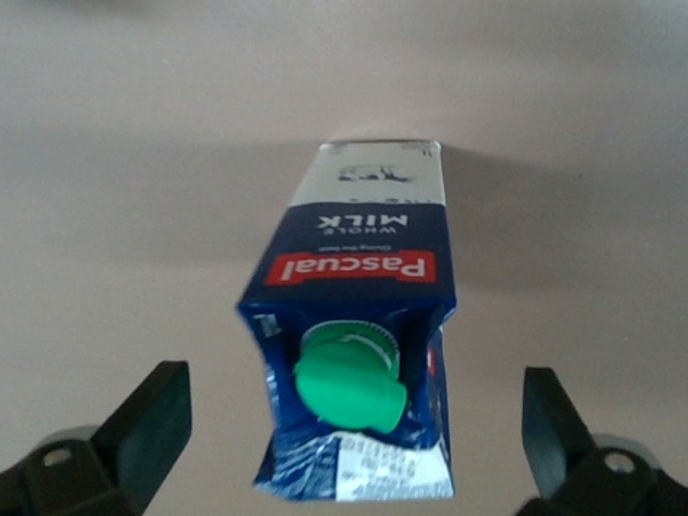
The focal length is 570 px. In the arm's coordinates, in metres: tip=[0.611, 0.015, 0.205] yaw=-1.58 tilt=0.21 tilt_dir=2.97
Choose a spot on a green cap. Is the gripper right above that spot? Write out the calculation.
Green cap: at (348, 366)
Spot straight below the gripper: (359, 384)
Error right in the picture ≈ -0.003 m
Error up in the picture ≈ 0.005 m
Picture right, in the arm's axes = (cos(yaw), sin(yaw)) = (cos(-1.58), sin(-1.58)) = (-0.009, -1.000)
Picture up, in the arm's axes = (-sin(yaw), cos(yaw)) = (1.000, -0.009)
Move = error right · picture right + error up · picture up = -0.003 · (-0.009, -1.000) + 0.005 · (1.000, -0.009) = (0.005, 0.003) m
New position = tip + move = (0.611, 0.015) + (0.005, 0.003) = (0.616, 0.018) m
Length of the move = √(0.005² + 0.003²) = 0.006 m
Lined up (within 0.02 m)? 0.006 < 0.02, so yes
